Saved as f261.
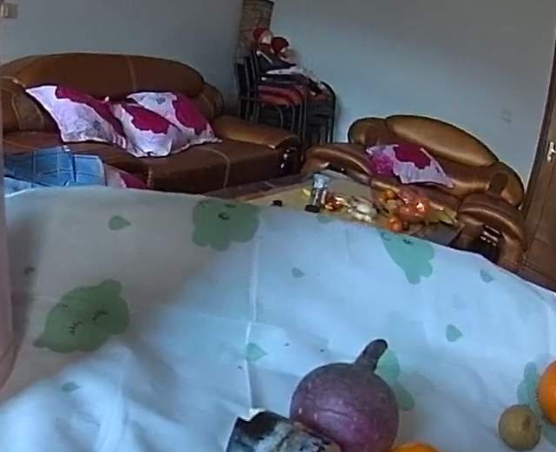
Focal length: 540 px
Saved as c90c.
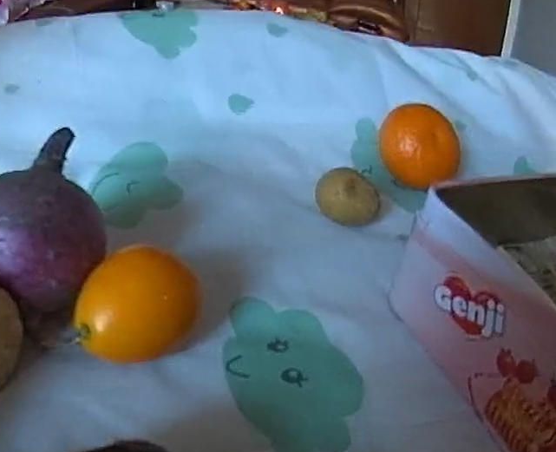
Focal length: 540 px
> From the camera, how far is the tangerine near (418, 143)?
0.28 m
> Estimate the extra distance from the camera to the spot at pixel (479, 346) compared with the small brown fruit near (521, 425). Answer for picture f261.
0.07 m
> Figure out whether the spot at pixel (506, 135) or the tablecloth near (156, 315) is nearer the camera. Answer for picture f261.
The tablecloth near (156, 315)
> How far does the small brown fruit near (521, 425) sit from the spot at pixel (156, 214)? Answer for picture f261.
0.26 m
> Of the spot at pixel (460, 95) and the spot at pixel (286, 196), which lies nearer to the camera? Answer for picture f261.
The spot at pixel (286, 196)
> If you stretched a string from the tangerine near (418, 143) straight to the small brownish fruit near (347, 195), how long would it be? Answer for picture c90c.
0.07 m
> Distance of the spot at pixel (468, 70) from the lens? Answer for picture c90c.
0.35 m
